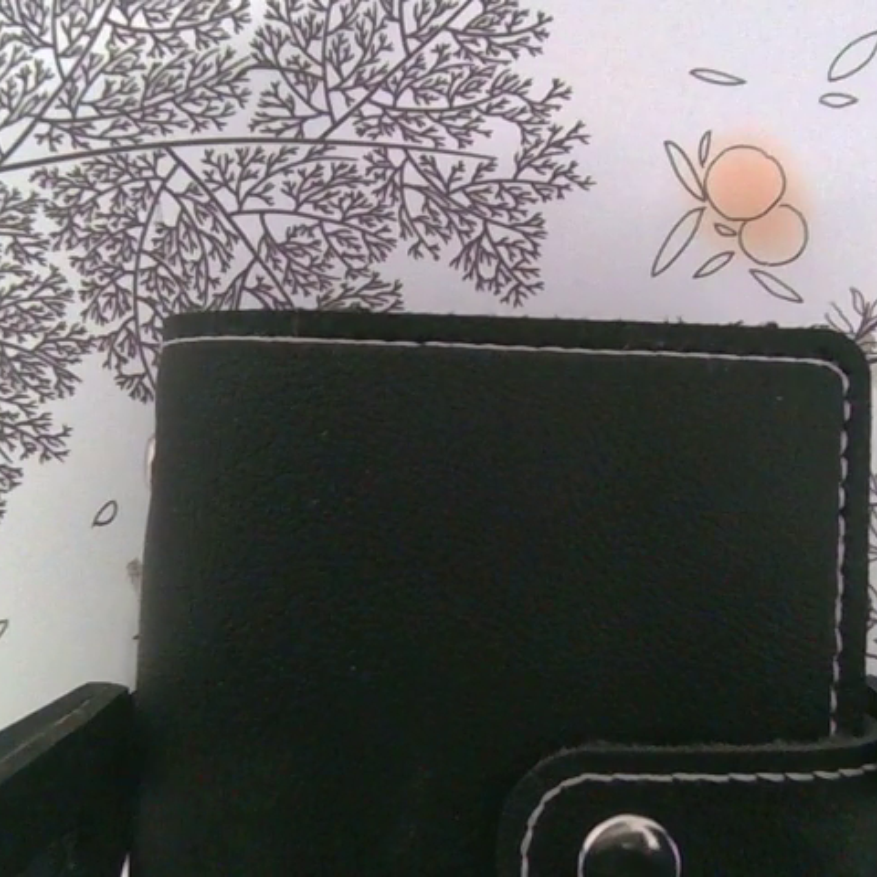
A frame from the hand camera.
The snap strap is positioned to the gripper's right.
Centering the claw on the card holder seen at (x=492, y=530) means moving it 0.0 inches to the left and 1.2 inches up.
The z-distance from the camera to the snap strap is 2.9 inches.
